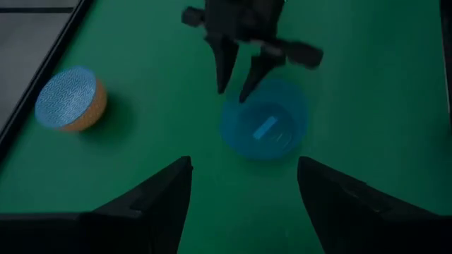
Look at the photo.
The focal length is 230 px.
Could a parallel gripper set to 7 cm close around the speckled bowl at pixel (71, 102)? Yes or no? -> No.
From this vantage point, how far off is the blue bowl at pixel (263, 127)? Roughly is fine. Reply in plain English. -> It's roughly 36 cm from the lens.
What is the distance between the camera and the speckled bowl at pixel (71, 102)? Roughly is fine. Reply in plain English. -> Depth: 39 cm.
